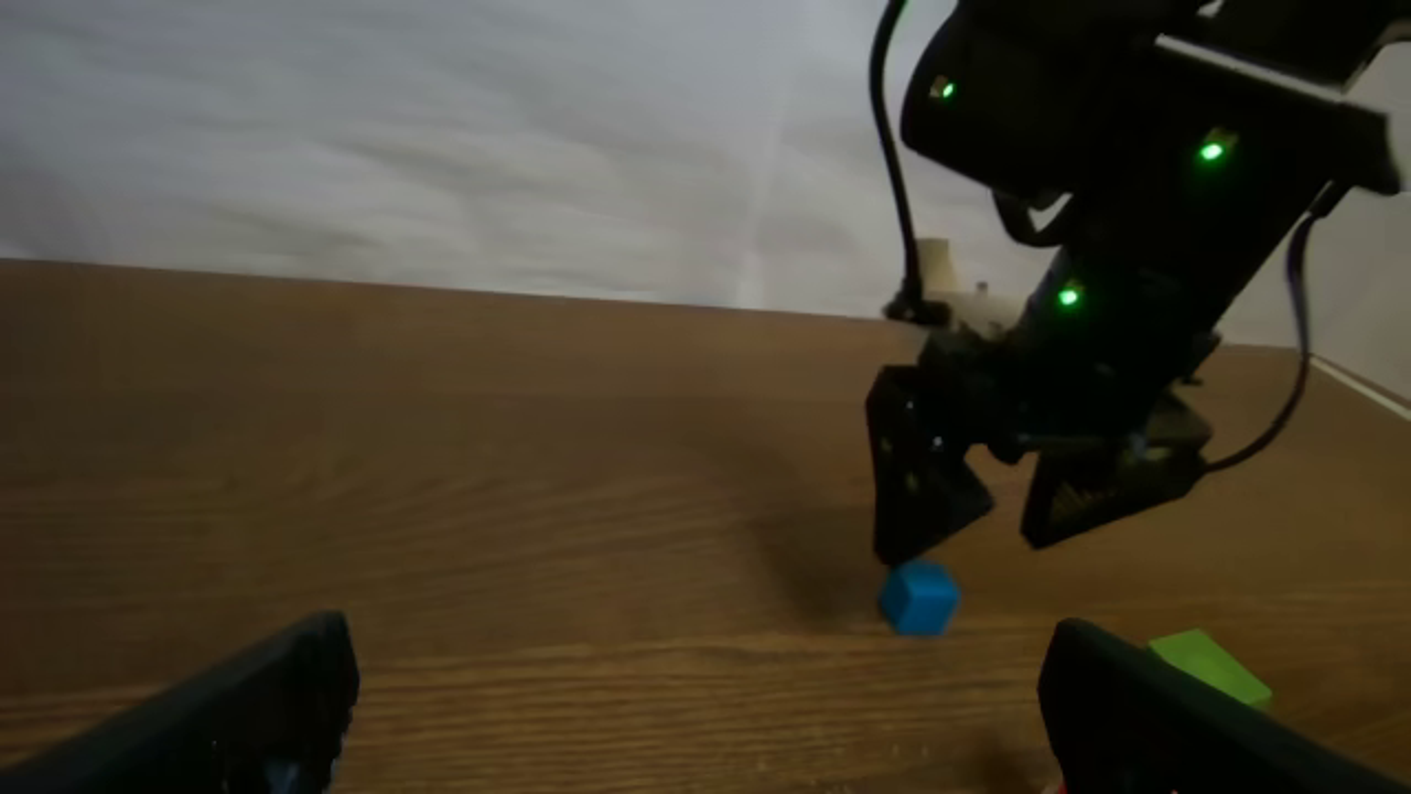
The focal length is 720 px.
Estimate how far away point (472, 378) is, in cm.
48.9
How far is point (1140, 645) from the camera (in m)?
0.377
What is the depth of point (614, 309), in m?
0.626
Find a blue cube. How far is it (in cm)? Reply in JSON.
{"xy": [918, 592], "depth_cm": 34.4}
